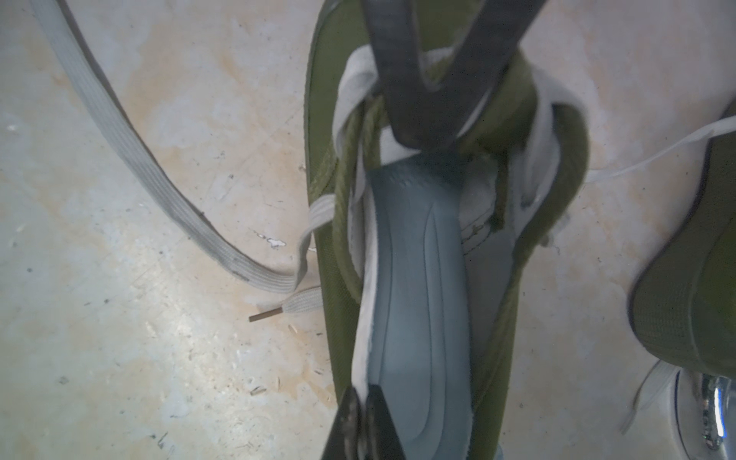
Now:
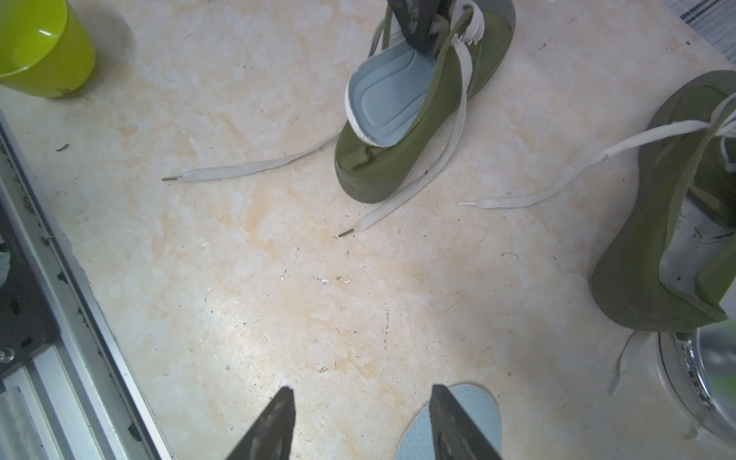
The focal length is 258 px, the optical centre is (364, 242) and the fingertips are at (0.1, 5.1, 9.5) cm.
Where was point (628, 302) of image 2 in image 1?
[693, 336]
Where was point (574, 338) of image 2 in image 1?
[598, 363]
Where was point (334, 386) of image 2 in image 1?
[273, 418]
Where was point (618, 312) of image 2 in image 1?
[662, 342]
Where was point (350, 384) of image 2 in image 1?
[301, 415]
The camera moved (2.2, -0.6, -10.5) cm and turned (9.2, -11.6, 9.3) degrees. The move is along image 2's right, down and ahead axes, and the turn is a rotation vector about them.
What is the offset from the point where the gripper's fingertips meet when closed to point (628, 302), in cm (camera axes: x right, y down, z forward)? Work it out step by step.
In image 1: (693, 336)
Lens distortion: small
Without the rotation = (693, 336) rotated by (-9.2, 11.6, -9.3) degrees = (944, 348)
Parallax in x = 944 - 628 = 316 px
Pixels from centre = 944 - 364 = 580 px
Depth = (focal length · move right - pixels from centre · move ahead) / parallax = (258 · 2.2 - 580 · (-10.5)) / 316 = (567.6 - (-6090)) / 316 = 6657.6 / 316 = 21.1 cm
Right of the camera ≈ 21.7 cm
Down from the camera ≈ 4.6 cm
Offset = (right, down, depth) - fingertips = (21.7, 4.6, 21.1) - (0.1, 5.1, 9.5) = (21.6, -0.5, 11.6) cm
Is that point where the fingertips would close? no
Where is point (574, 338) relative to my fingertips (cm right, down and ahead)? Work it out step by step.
In image 1: (598, 363)
Lens distortion: small
Without the rotation = (598, 363) rotated by (-9.2, 11.6, -9.3) degrees = (781, 400)
Parallax in x = 781 - 574 = 207 px
Pixels from centre = 781 - 364 = 417 px
Depth = (focal length · move right - pixels from centre · move ahead) / parallax = (258 · 2.2 - 417 · (-10.5)) / 207 = (567.6 - (-4378.5)) / 207 = 4946.1 / 207 = 23.9 cm
Right of the camera ≈ 19.5 cm
Down from the camera ≈ 8.3 cm
Offset = (right, down, depth) - fingertips = (19.5, 8.3, 23.9) - (0.1, 5.1, 9.5) = (19.4, 3.2, 14.4) cm
Is that point where the fingertips would close? no
